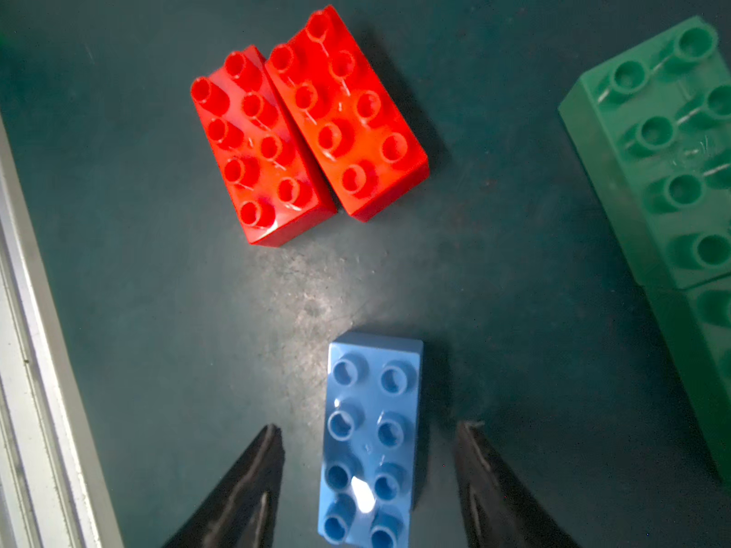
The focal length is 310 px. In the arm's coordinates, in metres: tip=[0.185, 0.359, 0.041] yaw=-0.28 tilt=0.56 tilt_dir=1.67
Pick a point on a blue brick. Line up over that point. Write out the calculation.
Blue brick: pixel (370, 379)
Spot straight below the gripper: (361, 438)
Offset right in the image: about 0.003 m
Offset up in the image: about 0.018 m
Image right, in the arm's axes = (cos(yaw), sin(yaw)) = (cos(-0.28), sin(-0.28)) = (0.961, -0.276)
Image up, in the arm's axes = (-sin(yaw), cos(yaw)) = (0.276, 0.961)
Move = offset right * image right + offset up * image up = 0.003 * (0.961, -0.276) + 0.018 * (0.276, 0.961) = (0.008, 0.016) m
New position = tip + move = (0.185, 0.359) + (0.008, 0.016) = (0.193, 0.375) m
Distance to move = sqrt(0.008^2 + 0.016^2) = 0.018 m
Lined up before moving (within 0.02 m)? 0.018 < 0.02, so yes
